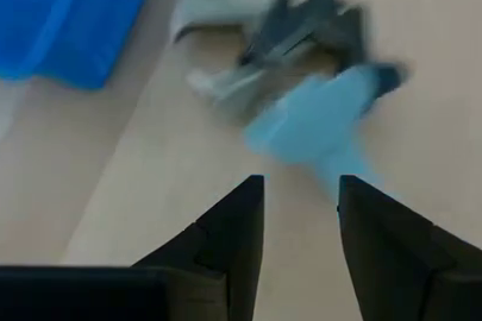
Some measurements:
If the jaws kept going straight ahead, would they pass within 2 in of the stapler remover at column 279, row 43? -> yes
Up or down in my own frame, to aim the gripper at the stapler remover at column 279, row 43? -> up
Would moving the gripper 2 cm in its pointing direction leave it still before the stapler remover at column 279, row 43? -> yes
